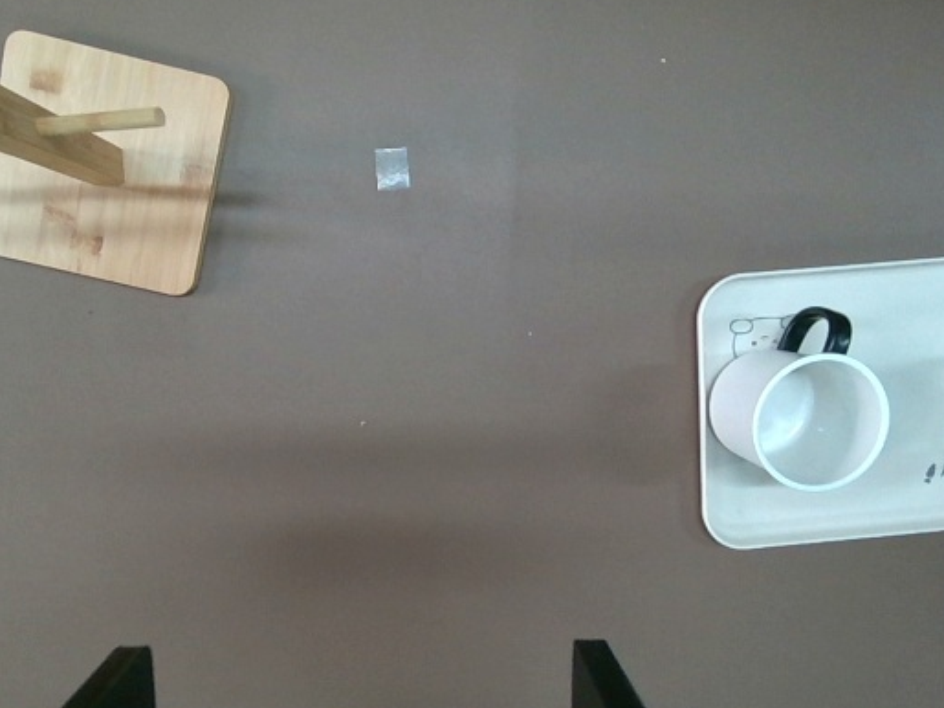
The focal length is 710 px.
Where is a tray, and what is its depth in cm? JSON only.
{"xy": [917, 314], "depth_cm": 55.6}
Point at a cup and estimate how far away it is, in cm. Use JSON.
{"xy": [803, 415], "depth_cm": 56.5}
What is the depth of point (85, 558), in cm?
56.0
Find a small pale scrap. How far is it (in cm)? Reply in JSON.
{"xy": [393, 171], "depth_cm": 52.8}
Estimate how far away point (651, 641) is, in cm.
58.4
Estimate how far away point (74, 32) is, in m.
0.508
